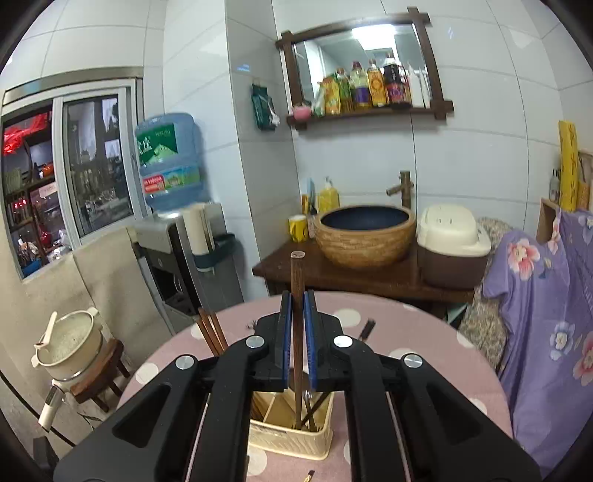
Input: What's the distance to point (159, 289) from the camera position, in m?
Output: 0.938 meters or so.
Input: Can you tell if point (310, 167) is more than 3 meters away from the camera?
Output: No.
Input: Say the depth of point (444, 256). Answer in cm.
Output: Maybe 49.3 centimeters.
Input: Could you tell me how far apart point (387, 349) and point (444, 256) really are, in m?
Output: It's about 0.276 meters.
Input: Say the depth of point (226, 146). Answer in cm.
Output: Point (226, 146) sits about 79.9 centimeters away.
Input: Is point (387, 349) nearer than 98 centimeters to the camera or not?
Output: Yes.
